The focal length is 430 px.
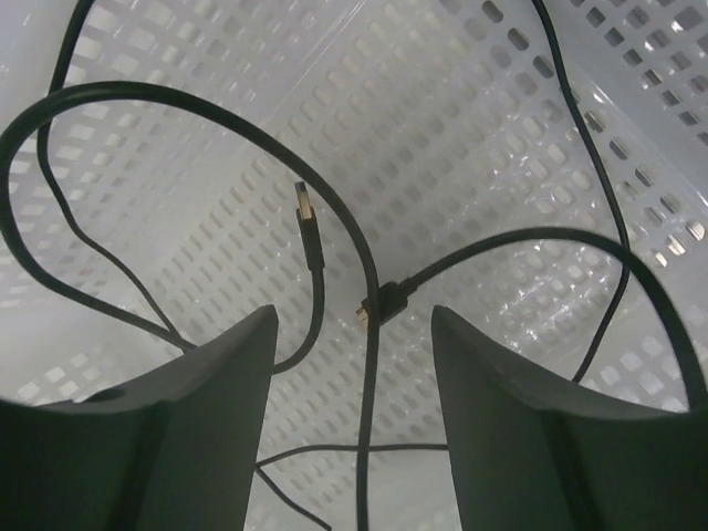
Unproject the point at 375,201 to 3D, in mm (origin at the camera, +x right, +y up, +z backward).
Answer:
(10, 34, -215)

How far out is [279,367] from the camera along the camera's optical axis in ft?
0.78

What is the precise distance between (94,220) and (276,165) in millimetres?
94

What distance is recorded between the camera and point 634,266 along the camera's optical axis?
0.626 ft

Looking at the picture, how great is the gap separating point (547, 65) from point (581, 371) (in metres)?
0.14

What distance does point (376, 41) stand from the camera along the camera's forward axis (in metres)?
0.20

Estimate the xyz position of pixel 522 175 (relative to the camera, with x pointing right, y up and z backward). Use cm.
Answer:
(7.6, 4.4, -19.6)

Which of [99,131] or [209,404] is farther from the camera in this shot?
[99,131]

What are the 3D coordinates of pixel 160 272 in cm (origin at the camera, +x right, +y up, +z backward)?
(-11.6, -0.1, -25.5)

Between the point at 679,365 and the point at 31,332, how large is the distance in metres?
0.32

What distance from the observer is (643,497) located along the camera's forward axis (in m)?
0.05

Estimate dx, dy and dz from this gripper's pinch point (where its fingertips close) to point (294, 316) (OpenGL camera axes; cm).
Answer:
(-3.2, -0.8, -9.1)

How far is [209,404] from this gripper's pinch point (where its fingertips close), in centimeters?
7.1

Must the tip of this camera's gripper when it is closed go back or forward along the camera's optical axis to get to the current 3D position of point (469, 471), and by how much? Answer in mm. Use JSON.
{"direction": "back", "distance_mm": 47}

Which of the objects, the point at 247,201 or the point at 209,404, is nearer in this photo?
the point at 209,404

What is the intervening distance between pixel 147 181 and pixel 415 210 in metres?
0.14

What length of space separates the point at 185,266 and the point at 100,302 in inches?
2.04

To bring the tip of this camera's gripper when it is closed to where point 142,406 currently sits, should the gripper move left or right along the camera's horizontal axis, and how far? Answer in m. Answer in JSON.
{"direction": "left", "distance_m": 0.031}

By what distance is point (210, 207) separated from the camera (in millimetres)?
237

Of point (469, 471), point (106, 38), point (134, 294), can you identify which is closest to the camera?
point (469, 471)

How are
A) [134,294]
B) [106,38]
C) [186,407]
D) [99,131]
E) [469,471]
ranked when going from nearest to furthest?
[186,407] → [469,471] → [106,38] → [99,131] → [134,294]

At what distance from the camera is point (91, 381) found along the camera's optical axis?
0.784 feet

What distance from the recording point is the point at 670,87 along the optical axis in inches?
6.44

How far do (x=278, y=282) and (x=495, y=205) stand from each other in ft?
0.39

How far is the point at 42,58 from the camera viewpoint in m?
0.15

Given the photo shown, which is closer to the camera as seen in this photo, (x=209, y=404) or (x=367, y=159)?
(x=209, y=404)

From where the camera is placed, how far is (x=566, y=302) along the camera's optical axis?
0.20 meters
